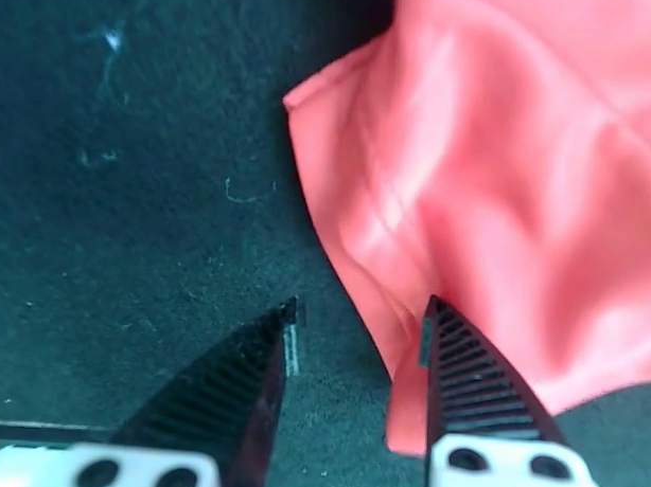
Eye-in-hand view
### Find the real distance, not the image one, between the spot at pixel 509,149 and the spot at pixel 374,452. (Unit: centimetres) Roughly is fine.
~13 centimetres

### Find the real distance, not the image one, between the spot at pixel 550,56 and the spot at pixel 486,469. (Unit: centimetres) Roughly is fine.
~8 centimetres

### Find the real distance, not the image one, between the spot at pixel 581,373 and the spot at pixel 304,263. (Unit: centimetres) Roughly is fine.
~8 centimetres

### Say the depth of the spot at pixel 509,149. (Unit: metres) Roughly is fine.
~0.11 metres

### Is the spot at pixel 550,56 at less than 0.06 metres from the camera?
no

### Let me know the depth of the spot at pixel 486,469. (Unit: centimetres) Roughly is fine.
~8 centimetres

